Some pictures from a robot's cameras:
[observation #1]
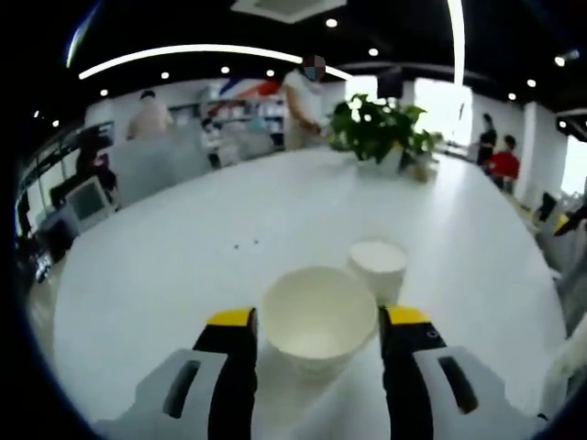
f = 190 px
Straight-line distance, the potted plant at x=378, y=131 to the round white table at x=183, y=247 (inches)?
23.8 in
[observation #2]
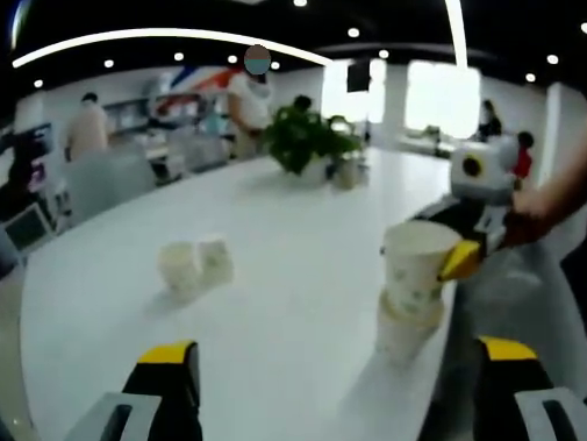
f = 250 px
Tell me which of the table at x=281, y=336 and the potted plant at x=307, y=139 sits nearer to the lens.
the table
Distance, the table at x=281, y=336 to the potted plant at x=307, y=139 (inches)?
25.7 in
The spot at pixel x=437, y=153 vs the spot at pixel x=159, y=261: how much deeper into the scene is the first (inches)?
89.9 in
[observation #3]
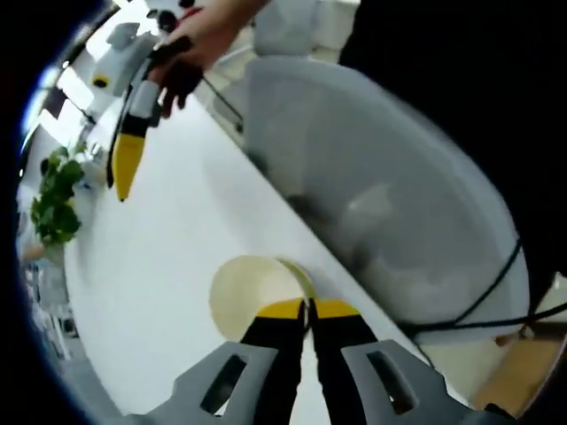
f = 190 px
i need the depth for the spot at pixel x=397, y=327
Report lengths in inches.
8.0 in
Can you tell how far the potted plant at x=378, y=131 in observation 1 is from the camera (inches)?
21.3 in
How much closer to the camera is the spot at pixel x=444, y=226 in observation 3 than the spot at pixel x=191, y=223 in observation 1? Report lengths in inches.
9.5 in
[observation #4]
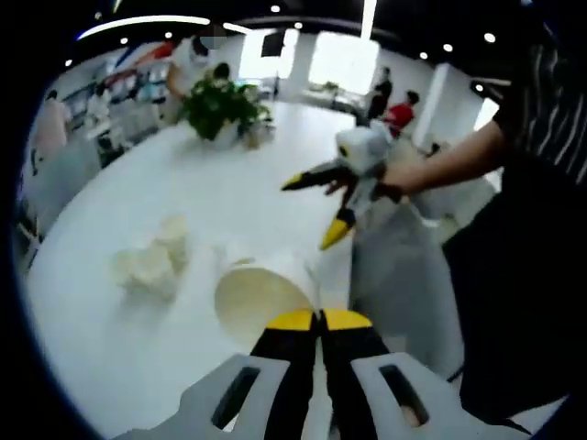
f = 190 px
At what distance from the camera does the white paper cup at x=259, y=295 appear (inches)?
4.1 in
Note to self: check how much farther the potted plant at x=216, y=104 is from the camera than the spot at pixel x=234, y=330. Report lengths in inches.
16.8 in
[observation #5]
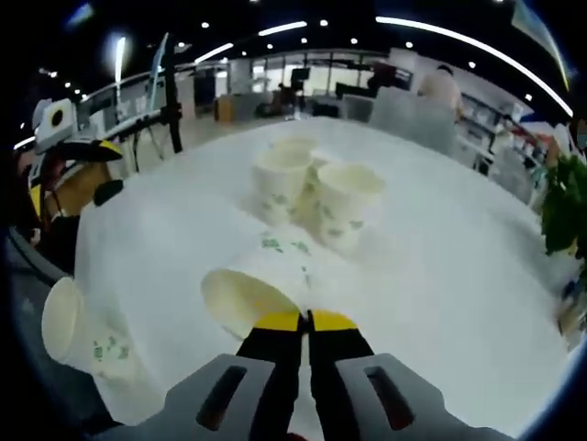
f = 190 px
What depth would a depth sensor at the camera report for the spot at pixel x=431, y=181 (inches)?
16.8 in
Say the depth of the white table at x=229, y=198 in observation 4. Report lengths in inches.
19.9 in
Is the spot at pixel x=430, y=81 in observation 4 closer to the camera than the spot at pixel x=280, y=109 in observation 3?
no
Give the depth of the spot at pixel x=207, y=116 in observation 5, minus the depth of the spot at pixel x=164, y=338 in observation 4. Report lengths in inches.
167.0 in
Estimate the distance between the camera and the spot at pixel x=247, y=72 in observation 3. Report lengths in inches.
7.6 in
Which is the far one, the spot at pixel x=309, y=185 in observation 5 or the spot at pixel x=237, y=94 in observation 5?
the spot at pixel x=237, y=94 in observation 5
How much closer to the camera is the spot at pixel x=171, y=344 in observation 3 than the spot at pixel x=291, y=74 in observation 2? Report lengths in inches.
211.7 in
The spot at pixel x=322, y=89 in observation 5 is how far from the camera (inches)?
167.3 in
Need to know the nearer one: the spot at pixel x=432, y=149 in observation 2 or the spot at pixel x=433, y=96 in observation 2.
the spot at pixel x=432, y=149 in observation 2
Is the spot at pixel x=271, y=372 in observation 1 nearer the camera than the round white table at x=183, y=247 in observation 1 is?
yes
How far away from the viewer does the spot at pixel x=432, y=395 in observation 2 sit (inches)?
7.8 in
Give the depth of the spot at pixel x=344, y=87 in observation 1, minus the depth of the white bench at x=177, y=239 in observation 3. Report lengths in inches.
169.3 in
